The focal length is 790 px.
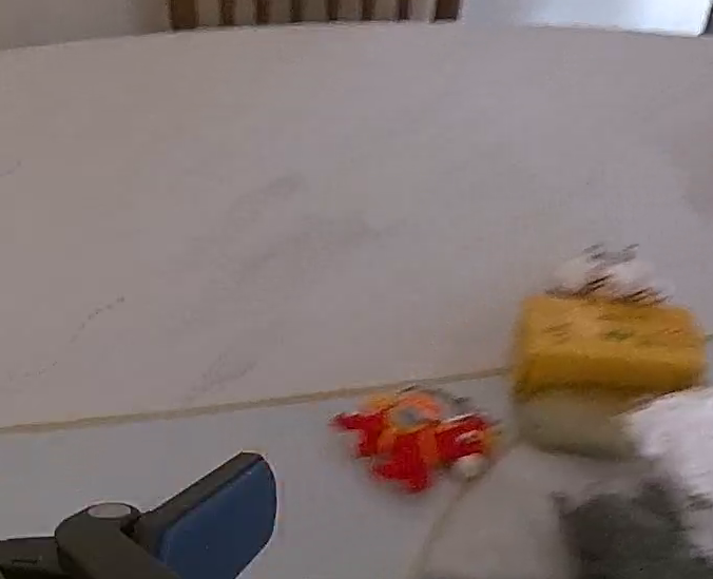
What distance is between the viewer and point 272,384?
309 millimetres

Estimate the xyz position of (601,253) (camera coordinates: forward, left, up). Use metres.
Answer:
(0.318, -0.102, 0.015)

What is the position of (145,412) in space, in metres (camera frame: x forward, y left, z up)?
(0.298, 0.084, -0.047)

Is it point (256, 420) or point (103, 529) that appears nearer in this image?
point (103, 529)

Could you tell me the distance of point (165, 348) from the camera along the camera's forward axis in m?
0.320

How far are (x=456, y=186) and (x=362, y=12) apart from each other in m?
0.816

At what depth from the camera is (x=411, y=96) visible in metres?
0.458

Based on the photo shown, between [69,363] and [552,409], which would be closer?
[552,409]

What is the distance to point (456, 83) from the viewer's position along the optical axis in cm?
47.1

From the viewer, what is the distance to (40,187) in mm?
393

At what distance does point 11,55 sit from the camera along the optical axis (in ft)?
1.608

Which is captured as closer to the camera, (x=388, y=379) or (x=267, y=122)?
(x=388, y=379)

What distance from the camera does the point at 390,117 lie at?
17.41 inches

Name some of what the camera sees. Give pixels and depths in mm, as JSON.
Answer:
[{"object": "yellow packet", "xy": [606, 344], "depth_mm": 284}, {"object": "dark grey bag", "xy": [637, 549], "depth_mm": 238}]

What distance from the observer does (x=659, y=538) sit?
24.1 cm

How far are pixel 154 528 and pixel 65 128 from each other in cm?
37.4

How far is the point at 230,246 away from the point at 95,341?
0.079 meters

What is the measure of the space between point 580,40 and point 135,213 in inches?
13.09
